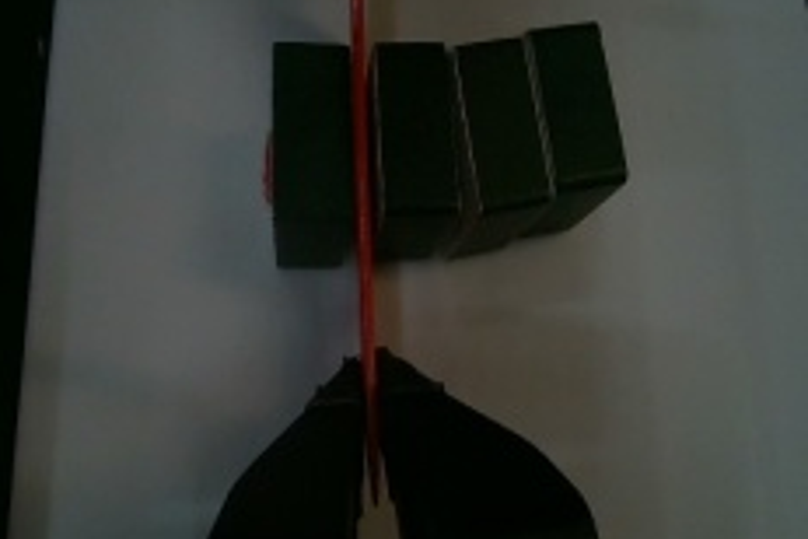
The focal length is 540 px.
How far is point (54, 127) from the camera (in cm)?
15.6
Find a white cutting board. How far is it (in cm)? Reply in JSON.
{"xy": [159, 372], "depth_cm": 14.5}
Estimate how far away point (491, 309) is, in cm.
15.5
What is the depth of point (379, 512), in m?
0.141
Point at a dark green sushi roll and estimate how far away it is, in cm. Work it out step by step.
Position in the image: (491, 145)
Opposite edges: (460, 146), (544, 149)
Apparent size = sqrt((544 - 460)^2 + (149 - 146)^2) = 84 px
True size ≈ 2.1 cm
Depth = focal length * true size / apparent size = 540 * 2.1 / 84 = 13.5 cm
